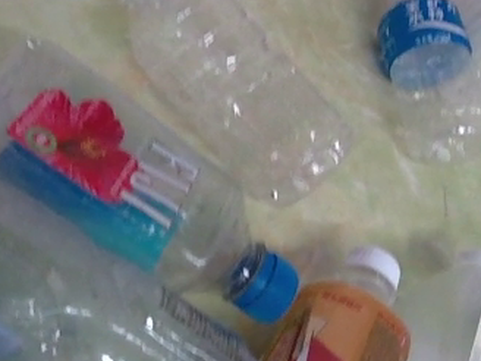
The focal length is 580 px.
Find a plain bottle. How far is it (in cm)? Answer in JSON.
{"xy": [260, 115], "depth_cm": 29.0}
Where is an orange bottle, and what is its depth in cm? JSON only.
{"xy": [335, 357], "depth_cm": 23.6}
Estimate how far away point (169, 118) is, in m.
0.324
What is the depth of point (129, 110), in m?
0.250
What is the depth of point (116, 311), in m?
0.202
